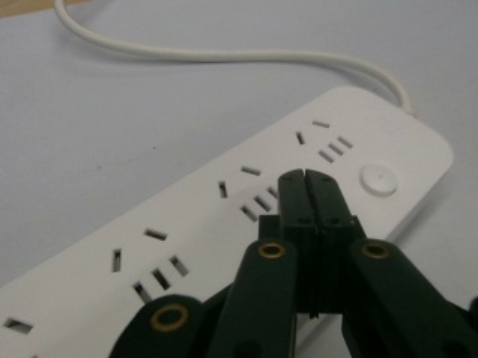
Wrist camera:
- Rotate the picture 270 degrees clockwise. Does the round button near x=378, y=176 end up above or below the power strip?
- Above
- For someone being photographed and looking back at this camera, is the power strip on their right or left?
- Right
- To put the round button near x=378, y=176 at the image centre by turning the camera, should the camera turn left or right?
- Right
